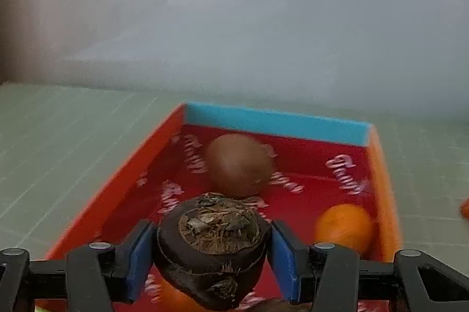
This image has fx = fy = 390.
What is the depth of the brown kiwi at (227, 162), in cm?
30.2
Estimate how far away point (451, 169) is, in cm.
34.1
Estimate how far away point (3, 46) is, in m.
0.600
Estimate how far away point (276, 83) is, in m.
0.507
